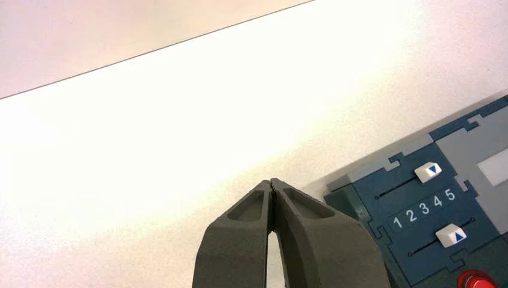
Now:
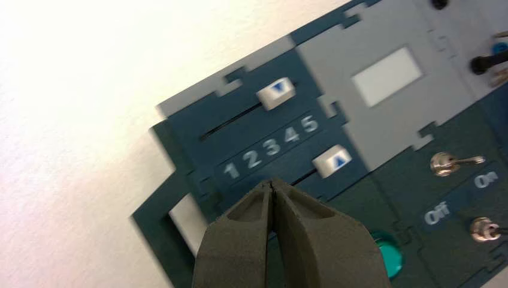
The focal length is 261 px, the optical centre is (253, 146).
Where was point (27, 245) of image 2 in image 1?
hidden
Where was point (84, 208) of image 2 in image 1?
hidden
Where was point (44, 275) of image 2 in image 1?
hidden
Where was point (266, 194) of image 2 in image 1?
on the gripper
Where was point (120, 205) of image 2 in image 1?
hidden
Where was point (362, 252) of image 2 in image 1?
on the gripper
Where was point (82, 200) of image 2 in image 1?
hidden
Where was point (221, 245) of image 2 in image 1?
on the gripper
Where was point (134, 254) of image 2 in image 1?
hidden
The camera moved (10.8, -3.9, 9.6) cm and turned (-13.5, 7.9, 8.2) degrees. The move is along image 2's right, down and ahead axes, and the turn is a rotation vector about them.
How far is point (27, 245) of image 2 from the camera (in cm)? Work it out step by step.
Match in image 1: hidden, so can't triangulate
Estimated depth ≈ 15.4 cm
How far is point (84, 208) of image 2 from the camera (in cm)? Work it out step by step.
Match in image 1: hidden, so can't triangulate
Estimated depth ≈ 15.9 cm
